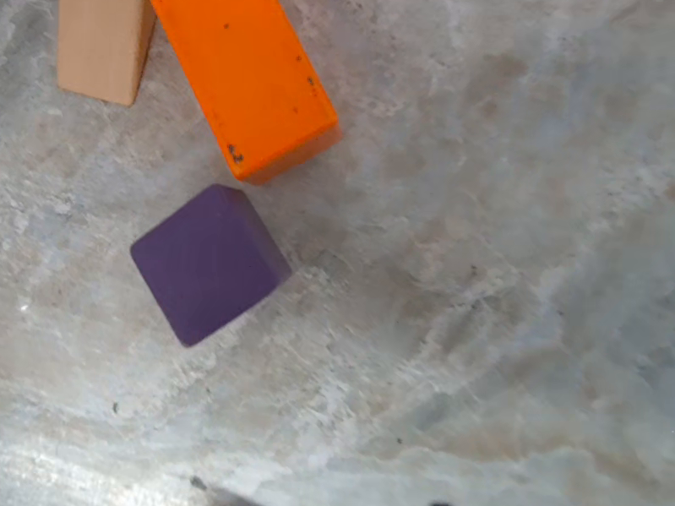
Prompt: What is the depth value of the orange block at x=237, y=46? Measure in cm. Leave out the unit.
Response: 14.2

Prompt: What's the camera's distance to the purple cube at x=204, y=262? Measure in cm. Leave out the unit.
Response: 14.9

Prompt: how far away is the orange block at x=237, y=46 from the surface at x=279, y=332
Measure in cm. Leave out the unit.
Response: 8.1

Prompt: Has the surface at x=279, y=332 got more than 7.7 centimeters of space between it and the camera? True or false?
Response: true

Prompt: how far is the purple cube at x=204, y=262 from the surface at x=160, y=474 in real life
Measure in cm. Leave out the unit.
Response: 7.5

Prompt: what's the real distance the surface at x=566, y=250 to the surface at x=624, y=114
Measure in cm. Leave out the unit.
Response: 3.7

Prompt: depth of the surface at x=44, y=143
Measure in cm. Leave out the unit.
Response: 17.7

